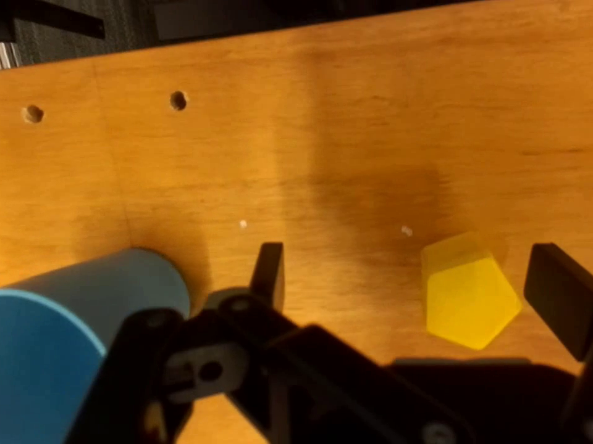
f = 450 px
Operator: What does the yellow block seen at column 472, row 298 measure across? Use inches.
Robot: 1.3 in
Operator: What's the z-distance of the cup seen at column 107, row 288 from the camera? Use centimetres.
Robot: 18.6 cm
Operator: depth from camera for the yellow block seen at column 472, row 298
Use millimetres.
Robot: 166 mm
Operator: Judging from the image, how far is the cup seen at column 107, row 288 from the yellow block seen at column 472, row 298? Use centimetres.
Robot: 14.4 cm
